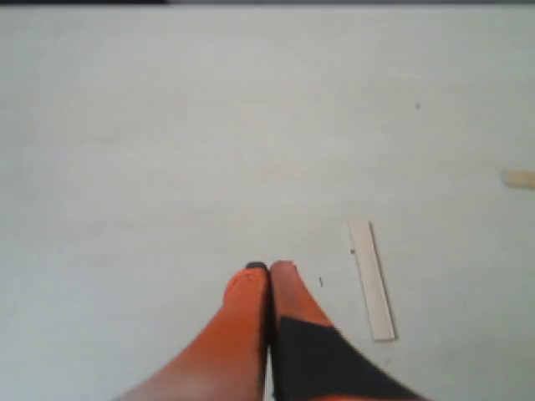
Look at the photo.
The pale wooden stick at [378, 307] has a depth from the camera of 35.6 cm.
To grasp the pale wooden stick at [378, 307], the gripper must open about 1.9 cm.
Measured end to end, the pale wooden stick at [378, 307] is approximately 10.9 cm.
